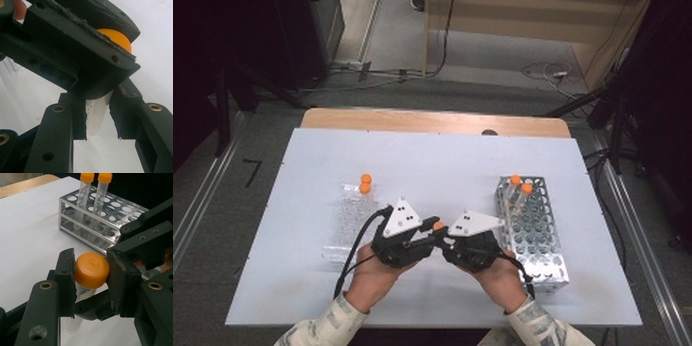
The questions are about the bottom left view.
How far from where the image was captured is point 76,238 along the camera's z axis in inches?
12.76

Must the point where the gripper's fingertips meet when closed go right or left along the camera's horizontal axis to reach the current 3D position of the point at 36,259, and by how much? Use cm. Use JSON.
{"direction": "left", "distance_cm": 8.9}

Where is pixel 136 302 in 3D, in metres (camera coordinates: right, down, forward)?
(0.025, 0.021, 0.080)

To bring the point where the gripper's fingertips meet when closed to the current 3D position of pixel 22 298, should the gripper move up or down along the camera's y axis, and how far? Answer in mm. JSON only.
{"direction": "down", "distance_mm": 48}

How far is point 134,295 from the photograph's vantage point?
80 mm

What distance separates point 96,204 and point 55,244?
106mm

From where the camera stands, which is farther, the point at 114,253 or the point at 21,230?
the point at 21,230

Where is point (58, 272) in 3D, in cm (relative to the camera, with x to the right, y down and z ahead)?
(-1.4, 0.6, 7.9)

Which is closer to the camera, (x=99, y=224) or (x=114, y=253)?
(x=114, y=253)

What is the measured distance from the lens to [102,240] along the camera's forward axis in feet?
0.965

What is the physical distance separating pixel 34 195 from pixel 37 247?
0.211 m

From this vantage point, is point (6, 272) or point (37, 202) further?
point (37, 202)

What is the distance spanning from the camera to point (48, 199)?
0.418 metres

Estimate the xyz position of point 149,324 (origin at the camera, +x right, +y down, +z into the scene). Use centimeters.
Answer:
(2.8, 2.9, 7.2)

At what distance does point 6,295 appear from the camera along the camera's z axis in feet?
0.696

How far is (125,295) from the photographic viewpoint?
0.262ft

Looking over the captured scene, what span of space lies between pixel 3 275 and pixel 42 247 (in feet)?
0.288

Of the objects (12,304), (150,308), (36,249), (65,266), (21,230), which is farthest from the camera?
(21,230)

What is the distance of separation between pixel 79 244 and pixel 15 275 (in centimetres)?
13.5

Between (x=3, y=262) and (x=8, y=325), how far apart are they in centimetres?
21.8

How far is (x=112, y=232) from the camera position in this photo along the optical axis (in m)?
0.280

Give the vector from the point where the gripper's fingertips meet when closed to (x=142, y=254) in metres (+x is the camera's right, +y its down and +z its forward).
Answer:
(0.042, -0.010, 0.012)

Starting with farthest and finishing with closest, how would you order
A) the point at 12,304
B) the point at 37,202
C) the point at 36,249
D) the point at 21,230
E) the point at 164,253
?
the point at 37,202 → the point at 21,230 → the point at 36,249 → the point at 12,304 → the point at 164,253

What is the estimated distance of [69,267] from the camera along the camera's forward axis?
8.5cm

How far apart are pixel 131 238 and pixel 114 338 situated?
0.459 feet

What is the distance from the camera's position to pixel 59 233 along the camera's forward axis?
327 mm

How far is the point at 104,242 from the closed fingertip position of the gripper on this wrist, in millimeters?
186
